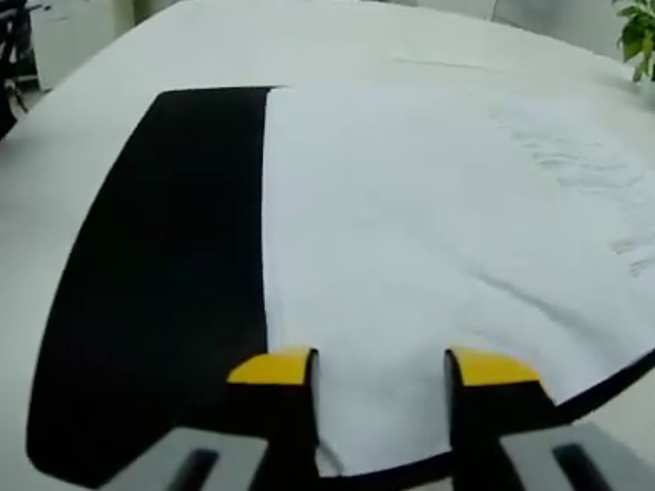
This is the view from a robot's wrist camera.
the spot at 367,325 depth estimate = 0.140 meters.
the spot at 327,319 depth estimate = 0.142 meters.
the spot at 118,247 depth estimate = 0.161 meters.
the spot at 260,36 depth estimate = 0.446 meters.
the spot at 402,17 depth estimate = 0.663 meters.
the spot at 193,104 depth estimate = 0.272 meters.
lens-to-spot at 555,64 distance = 0.560 meters.
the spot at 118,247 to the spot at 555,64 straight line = 0.808 meters.
